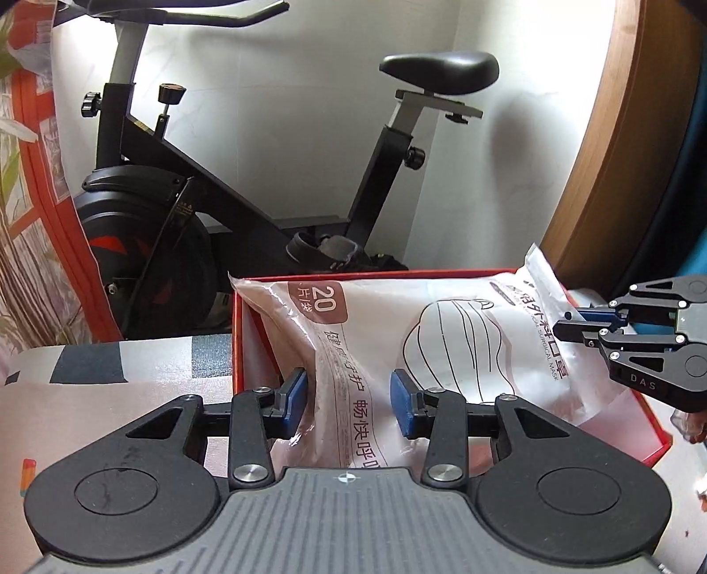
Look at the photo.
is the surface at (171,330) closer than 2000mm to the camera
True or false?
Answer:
true
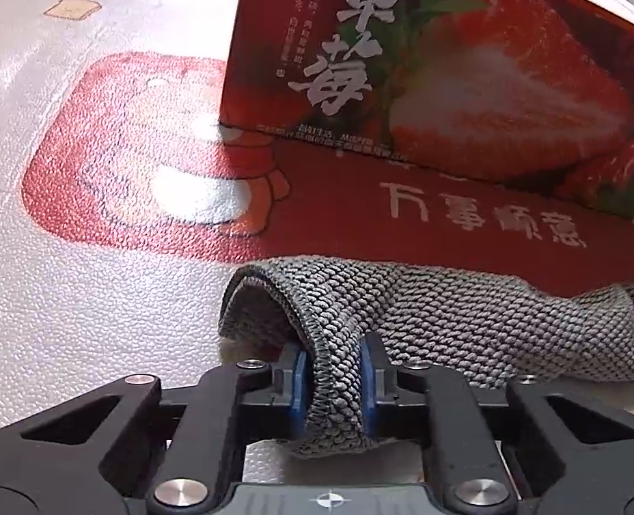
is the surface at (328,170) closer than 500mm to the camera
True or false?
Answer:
true
